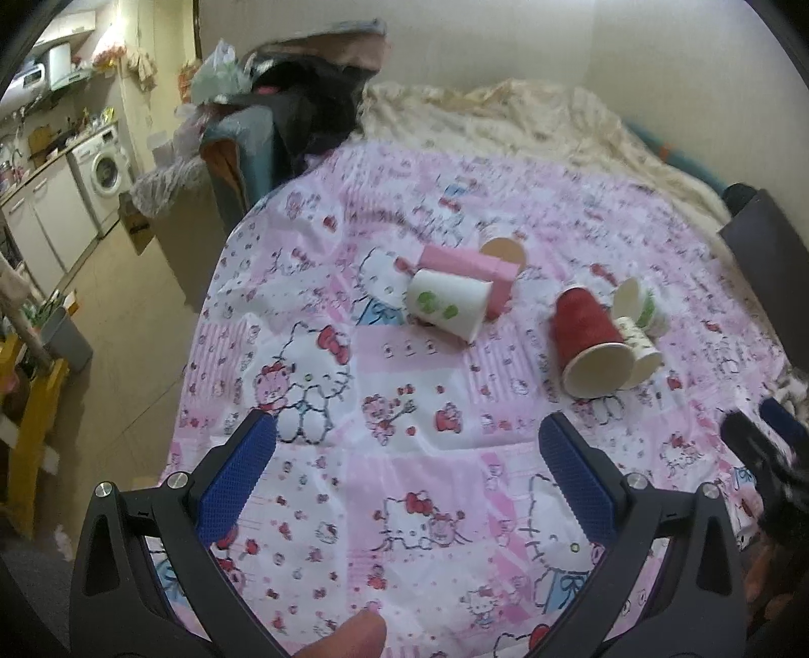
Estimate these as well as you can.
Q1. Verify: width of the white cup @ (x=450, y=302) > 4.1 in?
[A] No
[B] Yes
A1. A

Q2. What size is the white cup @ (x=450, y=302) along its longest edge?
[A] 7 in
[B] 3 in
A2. B

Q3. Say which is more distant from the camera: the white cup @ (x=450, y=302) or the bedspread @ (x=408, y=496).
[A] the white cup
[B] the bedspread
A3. A

